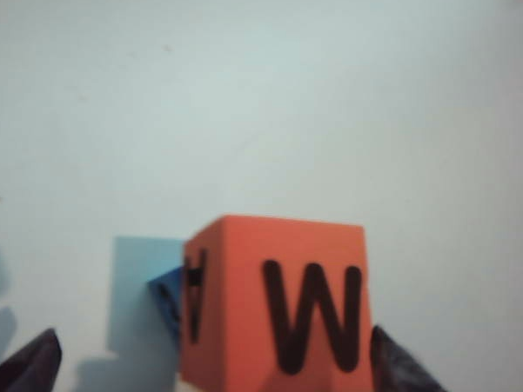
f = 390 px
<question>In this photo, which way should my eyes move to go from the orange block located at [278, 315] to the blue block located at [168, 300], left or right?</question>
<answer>left</answer>
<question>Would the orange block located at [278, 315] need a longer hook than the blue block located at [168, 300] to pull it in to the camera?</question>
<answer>no</answer>
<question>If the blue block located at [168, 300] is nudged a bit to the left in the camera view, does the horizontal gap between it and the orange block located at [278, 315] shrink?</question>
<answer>no</answer>
